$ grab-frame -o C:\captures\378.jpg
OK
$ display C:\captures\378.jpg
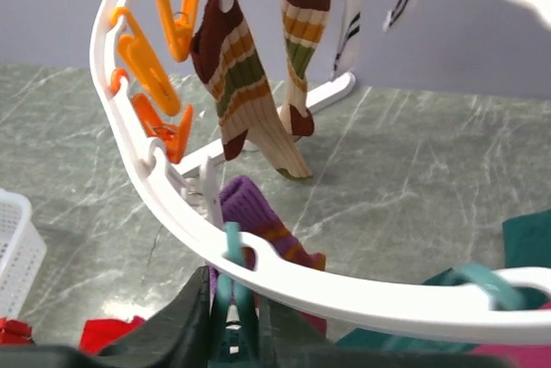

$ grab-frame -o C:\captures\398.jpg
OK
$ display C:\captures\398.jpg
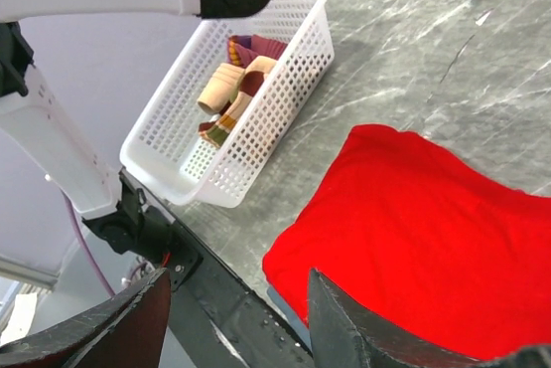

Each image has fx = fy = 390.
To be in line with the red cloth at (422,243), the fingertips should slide 15.8 cm right.
